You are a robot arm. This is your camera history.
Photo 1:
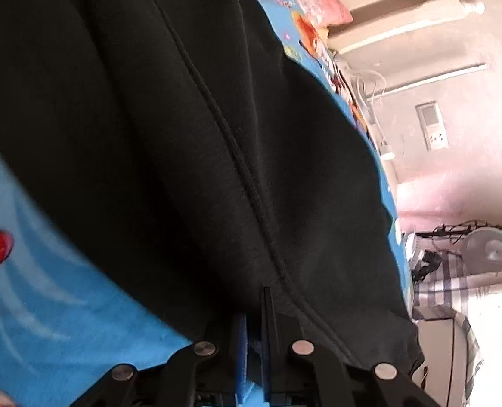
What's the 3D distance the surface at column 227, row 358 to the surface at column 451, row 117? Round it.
About 102 cm

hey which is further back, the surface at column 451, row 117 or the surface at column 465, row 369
The surface at column 451, row 117

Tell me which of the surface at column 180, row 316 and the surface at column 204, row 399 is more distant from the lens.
The surface at column 180, row 316

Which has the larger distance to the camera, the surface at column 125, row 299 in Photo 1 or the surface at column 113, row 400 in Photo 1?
The surface at column 125, row 299 in Photo 1

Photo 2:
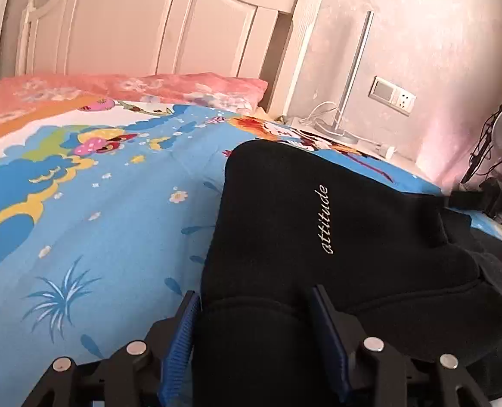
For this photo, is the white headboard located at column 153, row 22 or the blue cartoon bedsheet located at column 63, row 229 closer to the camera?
The blue cartoon bedsheet

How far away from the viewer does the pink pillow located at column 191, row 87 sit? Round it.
About 65 cm

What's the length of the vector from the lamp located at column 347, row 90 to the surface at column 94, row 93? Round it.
About 80 cm

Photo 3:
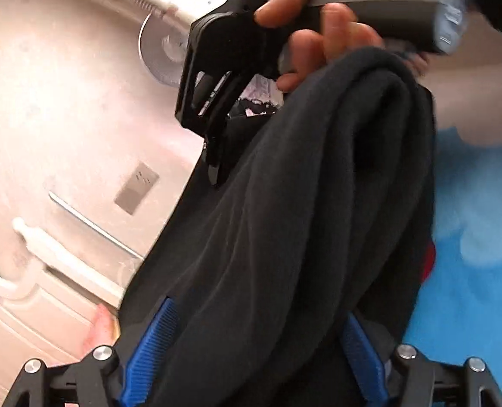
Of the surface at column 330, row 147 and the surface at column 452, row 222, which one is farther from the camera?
The surface at column 452, row 222

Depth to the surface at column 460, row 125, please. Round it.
About 16 cm

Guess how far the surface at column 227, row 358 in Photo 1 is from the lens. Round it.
About 7 cm

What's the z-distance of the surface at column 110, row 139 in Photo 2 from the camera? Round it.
About 34 cm

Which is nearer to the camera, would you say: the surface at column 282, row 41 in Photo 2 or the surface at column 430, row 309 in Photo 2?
The surface at column 430, row 309 in Photo 2

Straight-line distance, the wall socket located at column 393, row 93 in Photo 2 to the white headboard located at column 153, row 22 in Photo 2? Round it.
About 93 cm

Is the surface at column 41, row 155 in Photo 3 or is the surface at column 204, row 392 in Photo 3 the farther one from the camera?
The surface at column 41, row 155 in Photo 3

